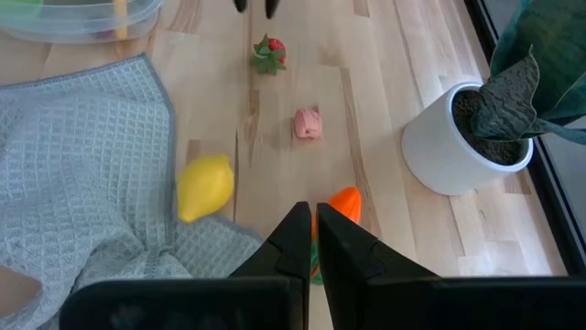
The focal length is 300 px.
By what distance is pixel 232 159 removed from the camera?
0.913 feet

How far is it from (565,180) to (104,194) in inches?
18.86

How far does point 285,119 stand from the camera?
0.31 meters

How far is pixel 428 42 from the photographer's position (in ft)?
1.37

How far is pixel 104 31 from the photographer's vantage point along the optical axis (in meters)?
0.27

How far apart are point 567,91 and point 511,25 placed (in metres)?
0.05

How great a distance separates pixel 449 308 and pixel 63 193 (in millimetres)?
226

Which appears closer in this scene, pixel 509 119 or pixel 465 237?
pixel 509 119

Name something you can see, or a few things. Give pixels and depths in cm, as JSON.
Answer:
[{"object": "yellow lemon", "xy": [203, 187], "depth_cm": 22.8}, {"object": "white pot", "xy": [453, 147], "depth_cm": 26.8}]

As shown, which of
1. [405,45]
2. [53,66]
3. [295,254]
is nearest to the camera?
[295,254]

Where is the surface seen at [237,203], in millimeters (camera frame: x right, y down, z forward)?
(-48, 35, 263)

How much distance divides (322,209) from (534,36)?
18.5 cm

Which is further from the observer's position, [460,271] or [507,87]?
[460,271]

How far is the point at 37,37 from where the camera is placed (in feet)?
0.85

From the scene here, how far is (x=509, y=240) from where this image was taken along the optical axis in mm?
319

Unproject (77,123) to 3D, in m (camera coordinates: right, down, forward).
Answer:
(-0.162, -0.031, 0.223)

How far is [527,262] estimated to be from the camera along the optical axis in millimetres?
313

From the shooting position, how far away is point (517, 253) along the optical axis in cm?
31.5
